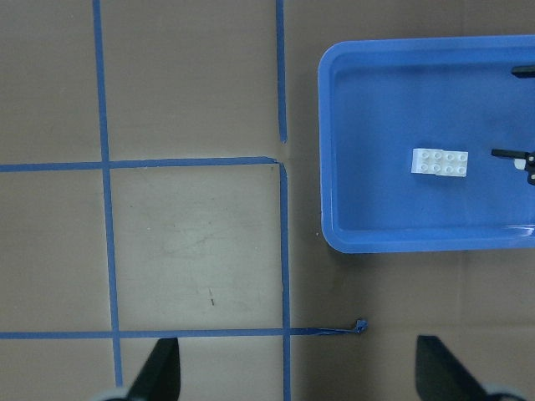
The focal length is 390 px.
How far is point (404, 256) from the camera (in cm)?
53.1
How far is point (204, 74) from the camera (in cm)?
51.4
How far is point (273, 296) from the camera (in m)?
0.539
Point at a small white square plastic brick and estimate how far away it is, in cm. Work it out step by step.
Position in the image: (450, 163)
Edge pixels: (412, 159), (467, 165)
Size in pixels = sqrt((467 - 412)^2 + (165 - 159)^2) = 55 px
Physical size: about 6.9 cm
Depth = focal length * physical size / size in pixels = 390 * 6.9 / 55 = 48.9 cm
